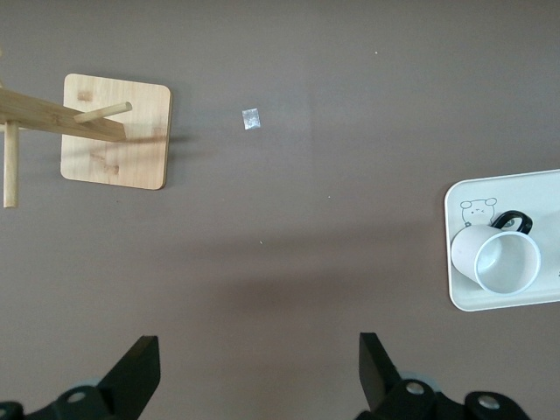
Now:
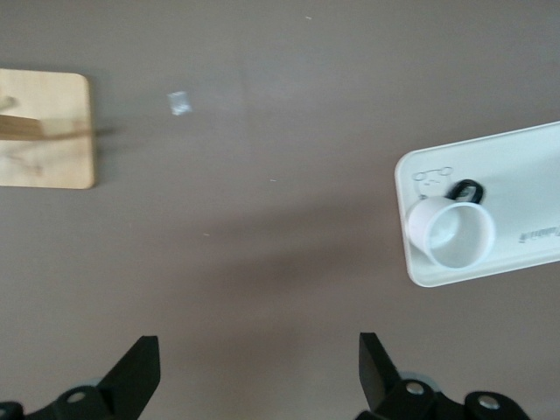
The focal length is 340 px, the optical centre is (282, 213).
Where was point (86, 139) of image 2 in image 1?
[162, 144]
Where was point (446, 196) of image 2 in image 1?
[491, 225]
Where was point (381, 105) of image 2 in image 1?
[435, 135]
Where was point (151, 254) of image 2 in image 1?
[208, 256]
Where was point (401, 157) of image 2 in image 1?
[450, 186]
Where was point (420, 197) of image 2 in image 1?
[465, 224]
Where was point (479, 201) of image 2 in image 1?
[525, 232]
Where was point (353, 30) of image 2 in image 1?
[416, 66]
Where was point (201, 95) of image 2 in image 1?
[271, 113]
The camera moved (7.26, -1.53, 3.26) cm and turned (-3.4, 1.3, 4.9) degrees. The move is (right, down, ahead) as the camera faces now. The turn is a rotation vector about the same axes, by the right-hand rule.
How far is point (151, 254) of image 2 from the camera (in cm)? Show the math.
Match in image 1: (208, 256)
Lens distortion: small
Corrected for the turn = (208, 256) rotated by (3.4, -1.3, -4.9) degrees = (203, 242)
Shift in x = 203 - 151 = 52 px
Pixels from centre = 203 - 282 = -79 px
Depth = (focal length * move right - pixels from centre * move ahead) / shift = (340 * 7.26 - (-79) * 3.26) / 52 = (2468.4 - (-257.54)) / 52 = 2725.94 / 52 = 52.4 cm
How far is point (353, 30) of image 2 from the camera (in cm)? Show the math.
Match in image 1: (416, 66)
Lens distortion: small
Corrected for the turn = (416, 66) rotated by (3.4, -1.3, -4.9) degrees = (397, 32)
Shift in x = 397 - 353 = 44 px
Pixels from centre = 397 - 282 = 115 px
Depth = (focal length * move right - pixels from centre * move ahead) / shift = (340 * 7.26 - 115 * 3.26) / 44 = (2468.4 - 374.9) / 44 = 2093.5 / 44 = 47.6 cm
